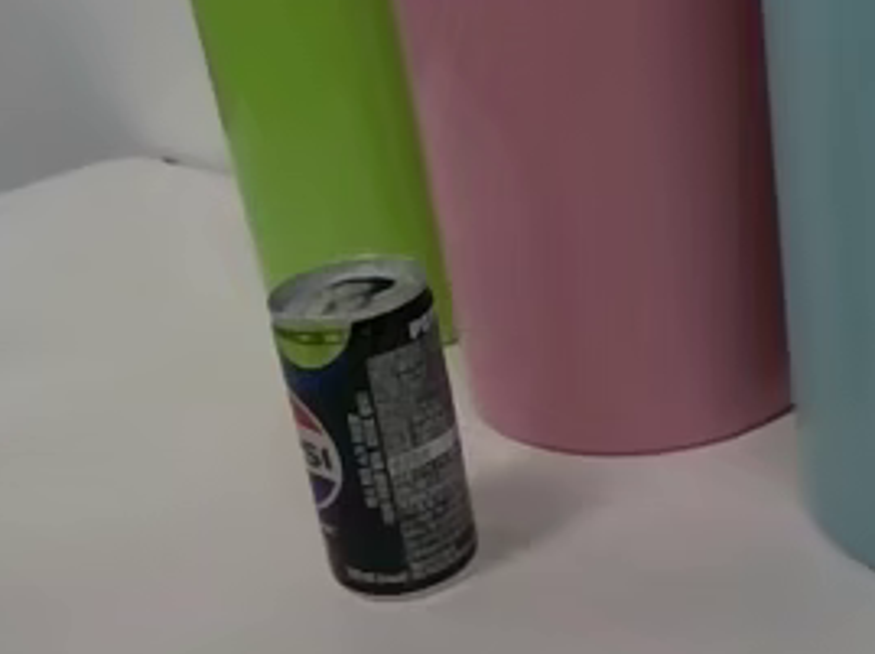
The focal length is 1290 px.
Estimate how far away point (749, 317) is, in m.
0.472
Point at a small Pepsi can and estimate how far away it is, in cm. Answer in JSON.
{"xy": [365, 379], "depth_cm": 39.1}
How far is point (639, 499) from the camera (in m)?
0.463
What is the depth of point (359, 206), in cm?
58.3
